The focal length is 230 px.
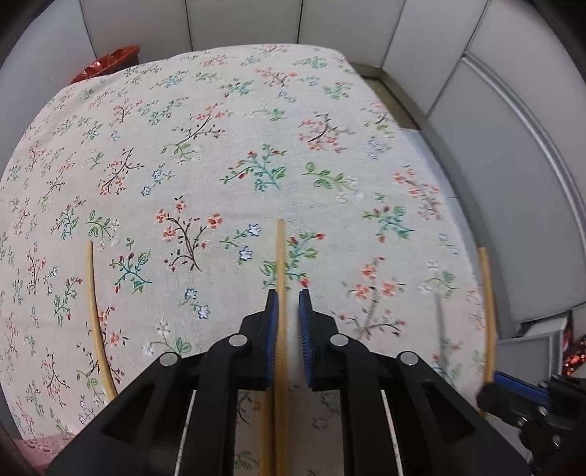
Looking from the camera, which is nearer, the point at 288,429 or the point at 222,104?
the point at 288,429

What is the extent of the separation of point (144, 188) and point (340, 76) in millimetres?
269

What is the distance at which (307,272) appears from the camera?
0.14m

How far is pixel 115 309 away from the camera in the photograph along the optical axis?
12.2 cm

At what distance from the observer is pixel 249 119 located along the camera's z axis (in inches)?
7.46

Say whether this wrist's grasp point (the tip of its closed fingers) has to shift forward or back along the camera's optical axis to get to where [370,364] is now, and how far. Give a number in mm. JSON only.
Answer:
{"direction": "back", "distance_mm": 67}

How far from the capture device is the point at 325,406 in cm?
11.2

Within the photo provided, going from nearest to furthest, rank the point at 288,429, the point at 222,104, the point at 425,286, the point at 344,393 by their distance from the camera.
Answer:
the point at 344,393 → the point at 288,429 → the point at 425,286 → the point at 222,104

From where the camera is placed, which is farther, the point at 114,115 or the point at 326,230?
the point at 114,115

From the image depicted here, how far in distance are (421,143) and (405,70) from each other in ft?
1.06

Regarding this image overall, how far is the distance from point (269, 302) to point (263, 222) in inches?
2.45

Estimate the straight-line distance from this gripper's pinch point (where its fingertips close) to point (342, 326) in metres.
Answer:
0.04

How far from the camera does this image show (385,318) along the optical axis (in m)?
0.14

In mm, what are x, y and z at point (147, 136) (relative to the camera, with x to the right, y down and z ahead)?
(-143, -107, 177)

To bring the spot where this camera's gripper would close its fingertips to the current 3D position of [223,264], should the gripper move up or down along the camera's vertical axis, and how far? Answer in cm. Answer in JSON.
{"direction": "up", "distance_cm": 2.0}

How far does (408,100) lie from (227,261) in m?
0.94

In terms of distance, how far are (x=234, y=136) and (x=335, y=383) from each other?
7.67 inches

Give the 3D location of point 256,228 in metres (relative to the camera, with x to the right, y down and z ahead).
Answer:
(-0.022, -0.009, 0.153)

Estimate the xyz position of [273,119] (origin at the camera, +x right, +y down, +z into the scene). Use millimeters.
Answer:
(-14, -116, 192)

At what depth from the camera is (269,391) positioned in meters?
0.11

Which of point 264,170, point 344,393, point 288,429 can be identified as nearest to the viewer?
point 344,393

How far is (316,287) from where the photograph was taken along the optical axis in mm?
141

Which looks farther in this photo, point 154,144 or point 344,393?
point 154,144

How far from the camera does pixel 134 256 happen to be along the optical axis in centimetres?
13.8

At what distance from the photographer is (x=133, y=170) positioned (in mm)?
163

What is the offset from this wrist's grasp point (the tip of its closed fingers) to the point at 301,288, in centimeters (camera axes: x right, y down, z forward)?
(0.8, -0.6, 1.0)

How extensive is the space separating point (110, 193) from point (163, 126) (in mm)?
87
